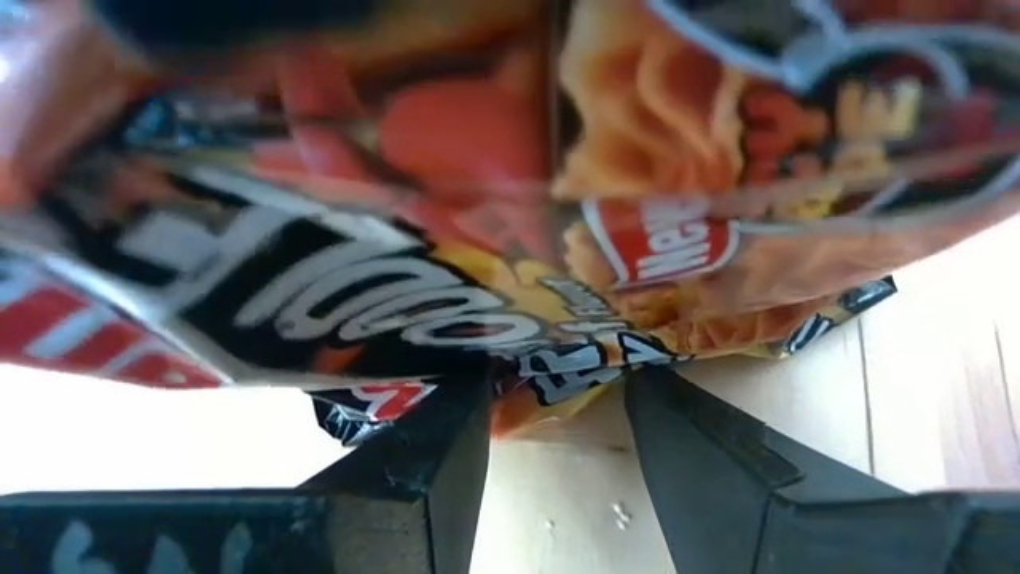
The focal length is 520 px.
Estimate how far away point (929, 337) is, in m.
0.095
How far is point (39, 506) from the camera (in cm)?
3.5
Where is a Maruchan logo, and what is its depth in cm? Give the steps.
Pixel: (663, 244)
Opposite edges: (600, 244), (737, 244)
Apparent size = 737 - 600 = 137 px
Real size ≈ 1.7 cm
Distance = focal length · real size / apparent size = 520 · 1.7 / 137 = 6.5 cm
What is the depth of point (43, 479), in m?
0.130
